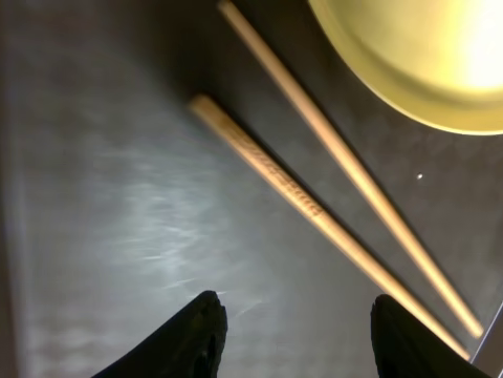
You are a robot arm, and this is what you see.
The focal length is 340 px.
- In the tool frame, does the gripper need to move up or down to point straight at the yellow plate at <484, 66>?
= up
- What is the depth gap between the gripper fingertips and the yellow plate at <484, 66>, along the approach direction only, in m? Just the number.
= 0.09
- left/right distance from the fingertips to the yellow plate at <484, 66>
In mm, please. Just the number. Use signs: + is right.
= 84
